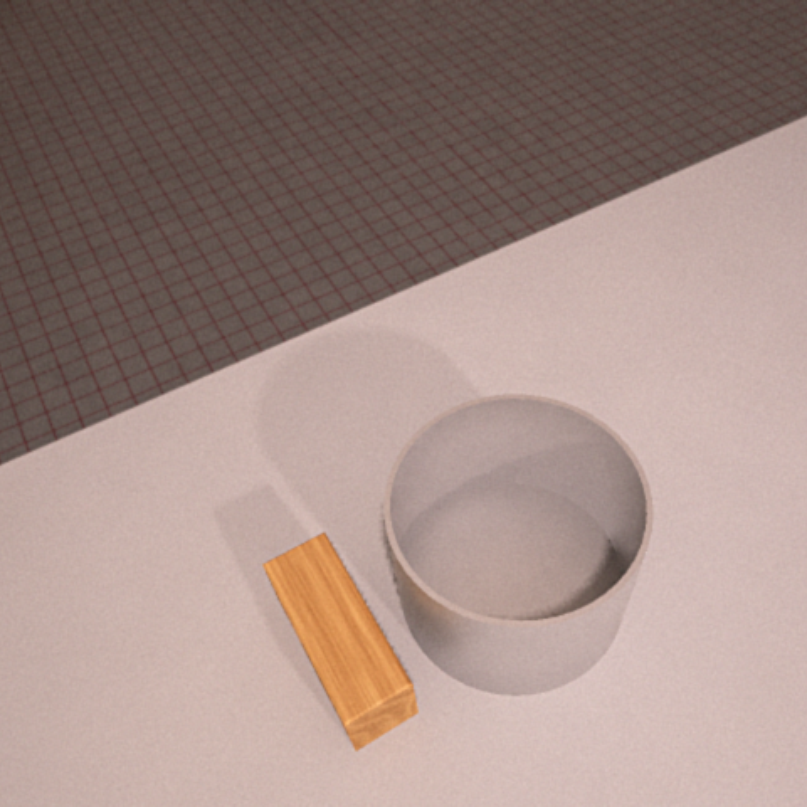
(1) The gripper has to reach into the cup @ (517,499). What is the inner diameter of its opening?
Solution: 8.0 cm.
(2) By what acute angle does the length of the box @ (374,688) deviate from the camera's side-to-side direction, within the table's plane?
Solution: 61°.
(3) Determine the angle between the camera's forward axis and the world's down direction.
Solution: 38°.
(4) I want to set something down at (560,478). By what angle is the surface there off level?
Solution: 89°.
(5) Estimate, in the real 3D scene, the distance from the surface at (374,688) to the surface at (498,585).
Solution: 6.4 cm.
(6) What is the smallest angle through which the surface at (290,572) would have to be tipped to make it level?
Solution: 0°.
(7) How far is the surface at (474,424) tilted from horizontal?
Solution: 90°.
